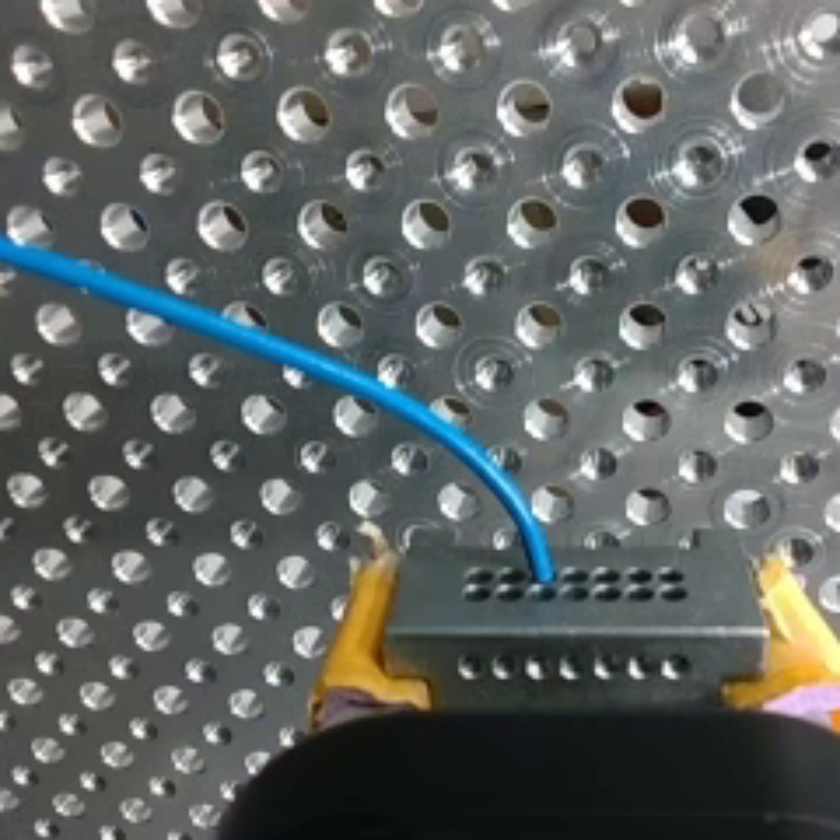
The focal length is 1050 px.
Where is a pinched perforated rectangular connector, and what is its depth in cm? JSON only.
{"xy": [631, 635], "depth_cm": 12.0}
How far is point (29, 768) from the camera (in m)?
0.286
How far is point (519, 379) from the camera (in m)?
0.209
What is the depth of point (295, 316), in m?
0.210
